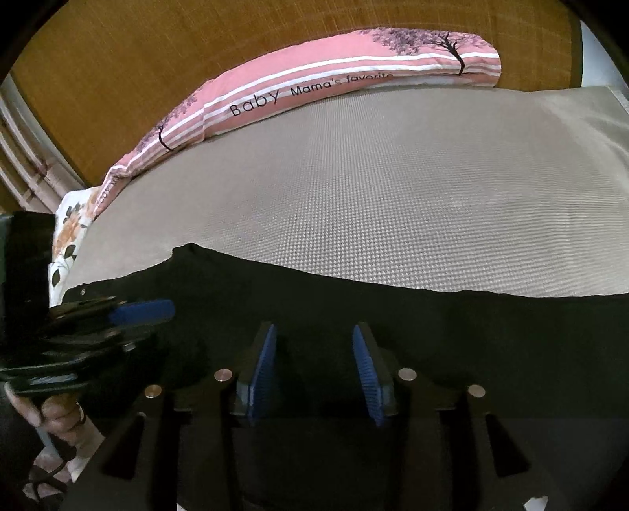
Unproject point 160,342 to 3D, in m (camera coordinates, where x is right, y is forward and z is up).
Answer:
(-0.130, 0.170, -0.065)

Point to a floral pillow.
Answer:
[69, 244]

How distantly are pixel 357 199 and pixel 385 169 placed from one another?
1.80 inches

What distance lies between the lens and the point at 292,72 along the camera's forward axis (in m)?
0.29

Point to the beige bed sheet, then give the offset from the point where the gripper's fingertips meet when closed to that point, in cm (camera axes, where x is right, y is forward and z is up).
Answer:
[374,204], offset (5.0, 6.3, 8.8)

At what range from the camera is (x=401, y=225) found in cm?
17.4

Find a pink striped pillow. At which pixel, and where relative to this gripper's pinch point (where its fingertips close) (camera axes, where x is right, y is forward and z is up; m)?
(334, 90), offset (0.035, 0.181, 0.316)

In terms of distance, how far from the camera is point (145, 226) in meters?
0.32

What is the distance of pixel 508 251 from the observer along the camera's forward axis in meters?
0.13

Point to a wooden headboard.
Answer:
(157, 59)

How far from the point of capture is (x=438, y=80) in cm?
26.4

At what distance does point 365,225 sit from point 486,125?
8.80 inches

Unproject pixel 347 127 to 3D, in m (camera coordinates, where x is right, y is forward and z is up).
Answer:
(0.045, 0.265, 0.174)

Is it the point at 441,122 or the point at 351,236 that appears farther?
the point at 441,122

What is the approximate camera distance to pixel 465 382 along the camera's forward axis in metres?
0.10

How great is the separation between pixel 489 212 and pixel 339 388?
0.564 feet

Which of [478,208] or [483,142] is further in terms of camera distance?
[483,142]

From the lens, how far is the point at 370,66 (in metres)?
0.26

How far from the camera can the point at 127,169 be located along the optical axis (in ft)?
1.47

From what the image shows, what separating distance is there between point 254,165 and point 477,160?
0.26 meters

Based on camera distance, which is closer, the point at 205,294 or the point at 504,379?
the point at 504,379
